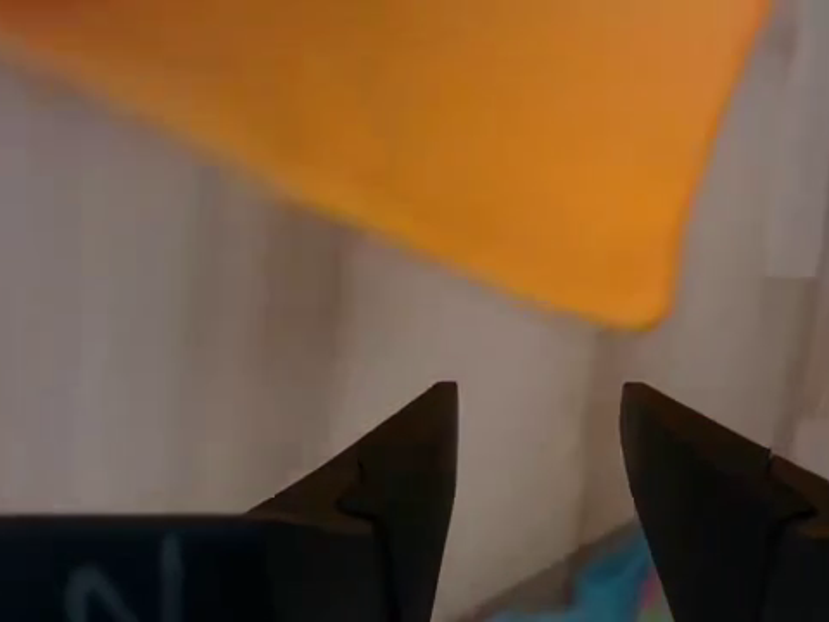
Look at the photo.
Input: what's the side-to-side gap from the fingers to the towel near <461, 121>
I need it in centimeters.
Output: left by 2.5 cm
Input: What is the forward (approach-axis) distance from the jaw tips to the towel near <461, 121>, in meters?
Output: around 0.125 m
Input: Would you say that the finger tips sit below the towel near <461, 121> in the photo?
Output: yes
